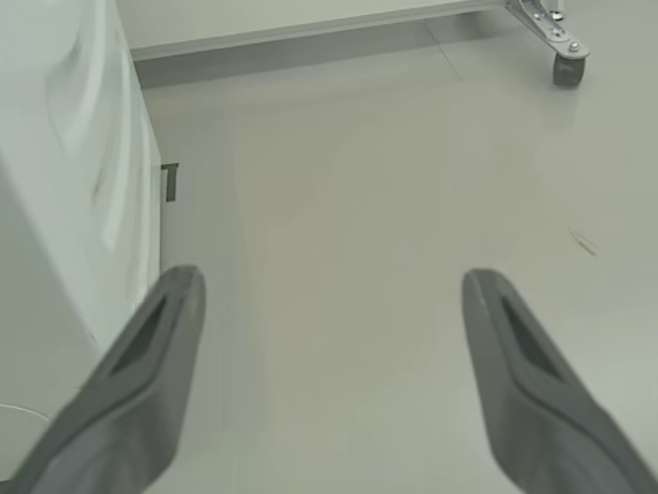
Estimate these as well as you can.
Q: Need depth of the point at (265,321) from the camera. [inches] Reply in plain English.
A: It's roughly 26.6 inches from the lens.
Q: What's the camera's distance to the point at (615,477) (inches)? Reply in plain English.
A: I'd estimate 2.8 inches.
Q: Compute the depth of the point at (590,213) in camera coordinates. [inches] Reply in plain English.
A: The point at (590,213) sits about 30.3 inches away.
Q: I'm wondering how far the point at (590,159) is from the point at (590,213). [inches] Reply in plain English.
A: It comes to 4.2 inches.
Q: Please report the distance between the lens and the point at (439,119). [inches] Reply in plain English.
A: That's 36.7 inches.
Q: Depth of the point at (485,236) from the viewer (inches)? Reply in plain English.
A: Roughly 29.6 inches.
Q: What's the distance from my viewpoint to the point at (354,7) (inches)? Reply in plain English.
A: About 39.4 inches.
